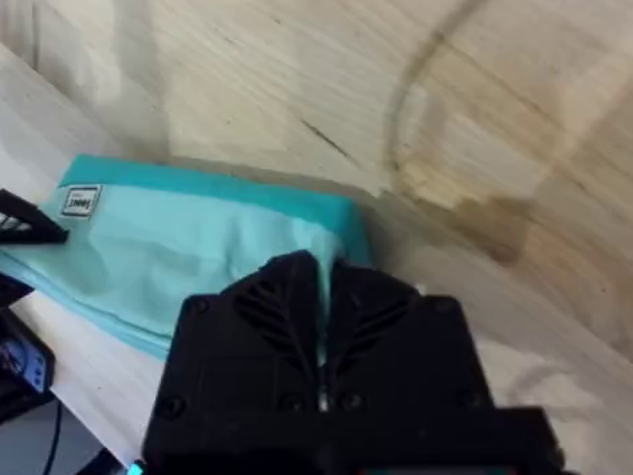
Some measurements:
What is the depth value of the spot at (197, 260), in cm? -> 23.3 cm
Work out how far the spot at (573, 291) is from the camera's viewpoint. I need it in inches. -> 8.0 in
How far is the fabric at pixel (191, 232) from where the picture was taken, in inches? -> 9.4 in
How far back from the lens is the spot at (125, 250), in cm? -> 24.8 cm
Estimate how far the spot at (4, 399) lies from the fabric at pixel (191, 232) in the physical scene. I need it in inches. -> 68.9 in
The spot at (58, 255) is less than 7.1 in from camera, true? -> nope
